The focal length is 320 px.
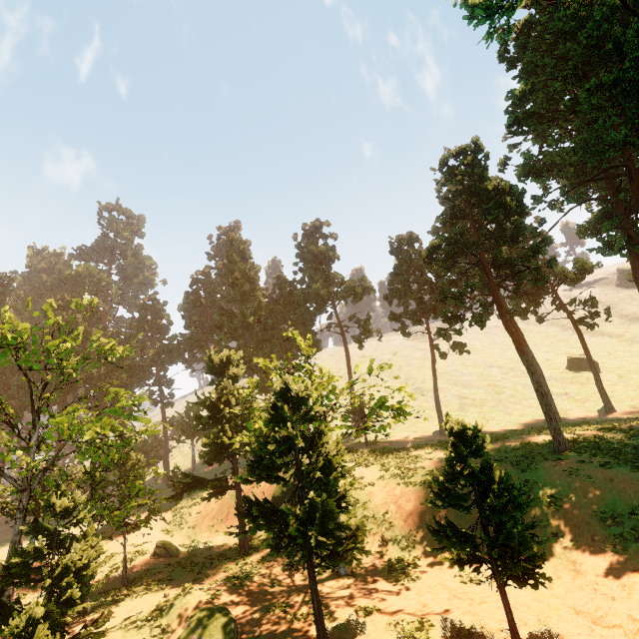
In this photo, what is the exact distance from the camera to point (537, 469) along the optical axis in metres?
17.1

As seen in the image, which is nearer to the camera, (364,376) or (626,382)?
(626,382)

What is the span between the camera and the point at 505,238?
24562 mm

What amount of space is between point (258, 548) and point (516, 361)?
58.0m

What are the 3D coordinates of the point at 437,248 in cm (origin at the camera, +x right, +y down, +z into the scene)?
(851, -513, 2297)

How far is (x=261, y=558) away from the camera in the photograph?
18.0 m

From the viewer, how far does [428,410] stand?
4494 centimetres

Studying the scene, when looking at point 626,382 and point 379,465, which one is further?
point 626,382

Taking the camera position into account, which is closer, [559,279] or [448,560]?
[448,560]

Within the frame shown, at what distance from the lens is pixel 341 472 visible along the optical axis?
11.1m

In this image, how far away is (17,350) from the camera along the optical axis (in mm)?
13703

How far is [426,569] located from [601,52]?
32.4m

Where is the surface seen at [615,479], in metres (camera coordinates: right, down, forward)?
(13.36, 7.23, 14.42)

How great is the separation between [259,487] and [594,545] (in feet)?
76.6

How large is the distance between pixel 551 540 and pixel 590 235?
104ft

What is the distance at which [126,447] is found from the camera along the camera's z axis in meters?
15.7

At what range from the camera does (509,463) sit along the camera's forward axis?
18734 millimetres

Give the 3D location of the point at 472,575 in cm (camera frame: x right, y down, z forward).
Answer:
(644, 1076, 1343)

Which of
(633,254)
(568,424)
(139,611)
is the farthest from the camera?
(568,424)

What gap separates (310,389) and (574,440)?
62.6 feet

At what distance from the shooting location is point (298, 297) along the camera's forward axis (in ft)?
151

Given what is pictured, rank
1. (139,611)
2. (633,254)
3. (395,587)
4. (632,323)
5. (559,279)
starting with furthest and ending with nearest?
(632,323) > (559,279) > (633,254) > (139,611) > (395,587)

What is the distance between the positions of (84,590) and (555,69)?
37075 mm
